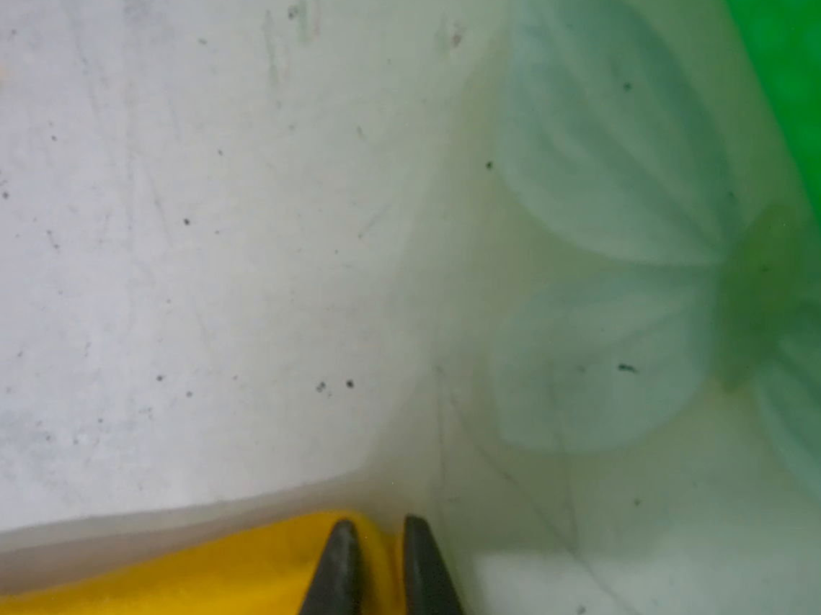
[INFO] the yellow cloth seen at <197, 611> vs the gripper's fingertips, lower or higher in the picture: lower
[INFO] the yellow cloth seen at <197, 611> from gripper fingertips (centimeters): 4.2
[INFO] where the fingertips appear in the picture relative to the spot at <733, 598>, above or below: above
